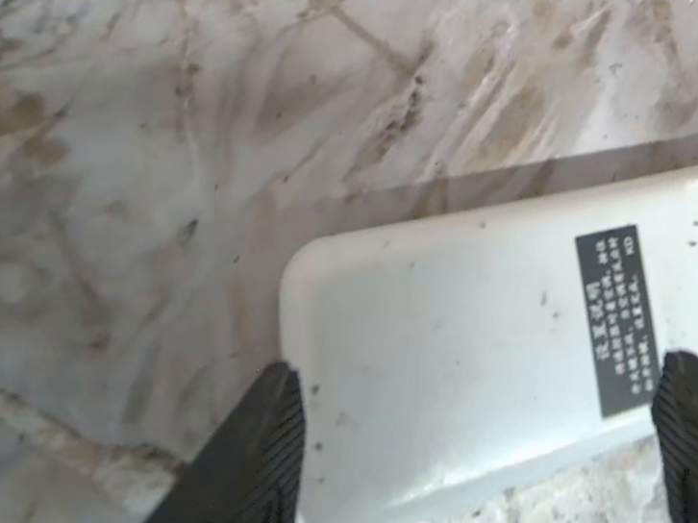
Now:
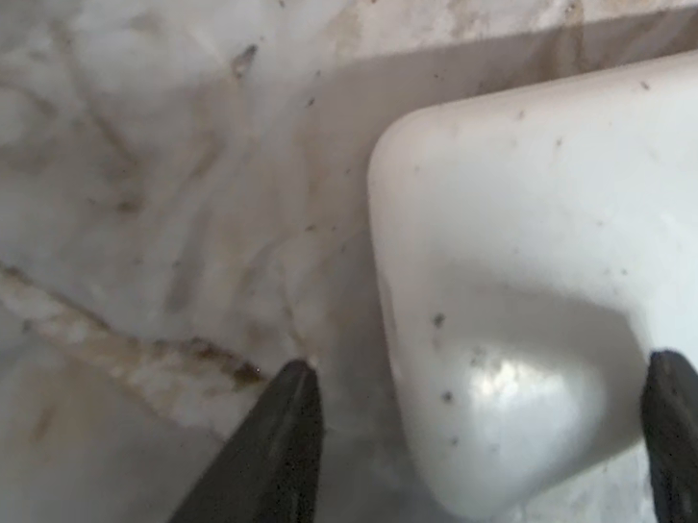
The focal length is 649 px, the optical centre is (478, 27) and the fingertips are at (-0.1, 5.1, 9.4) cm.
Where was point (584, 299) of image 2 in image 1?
[424, 382]
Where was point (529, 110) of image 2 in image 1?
[392, 241]
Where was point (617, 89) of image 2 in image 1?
[461, 227]
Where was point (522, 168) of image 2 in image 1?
[383, 283]
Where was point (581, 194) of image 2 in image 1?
[426, 304]
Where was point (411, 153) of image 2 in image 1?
[304, 272]
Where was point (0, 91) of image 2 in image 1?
[11, 264]
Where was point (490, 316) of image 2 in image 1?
[353, 389]
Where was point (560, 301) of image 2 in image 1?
[406, 382]
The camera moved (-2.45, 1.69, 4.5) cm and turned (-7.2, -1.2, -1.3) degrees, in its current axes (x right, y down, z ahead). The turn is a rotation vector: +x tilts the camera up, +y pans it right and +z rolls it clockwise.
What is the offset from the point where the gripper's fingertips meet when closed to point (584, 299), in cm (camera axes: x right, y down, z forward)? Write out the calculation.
Match in image 1: (424, 382)
Lens distortion: small
Corrected for the turn = (424, 382) rotated by (7.2, 1.2, 1.3) degrees = (434, 281)
Disparity in x = 434 − 584 = -150 px
Pixels from centre = 434 − 478 = -44 px
Depth = (focal length × move right − pixels from centre × move ahead) / disparity = (649 × (-2.45) − (-44) × 4.5) / (-150) = (-1590.05 − (-198)) / (-150) = -1392.05 / (-150) = 9.3 cm
Right of the camera ≈ 1.5 cm
Down from the camera ≈ 3.6 cm
From the fingertips = (right, down, depth) − fingertips = (1.5, 3.6, 9.3) − (-0.1, 5.1, 9.4) = (1.6, -1.5, -0.1) cm
Is that point where the fingertips would close? maybe
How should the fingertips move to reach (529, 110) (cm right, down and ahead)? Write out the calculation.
Match in image 1: (392, 241)
Lens distortion: small
Corrected for the turn = (392, 241) rotated by (7.2, 1.2, 1.3) degrees = (405, 152)
Disparity in x = 405 − 529 = -124 px
Pixels from centre = 405 − 478 = -73 px
Depth = (focal length × move right − pixels from centre × move ahead) / disparity = (649 × (-2.45) − (-73) × 4.5) / (-124) = (-1590.05 − (-328.5)) / (-124) = -1261.55 / (-124) = 10.2 cm
Right of the camera = (x − centre x) × depth / focal length = (529 − 478) × 10.2 / 649 = 0.8 cm
Down from the camera = (y − centre y) × depth / focal length = (110 − 27) × 10.2 / 649 = 1.3 cm
From the fingertips = (right, down, depth) − fingertips = (0.8, 1.3, 10.2) − (-0.1, 5.1, 9.4) = (0.9, -3.8, 0.8) cm
Is that point where the fingertips would close? no
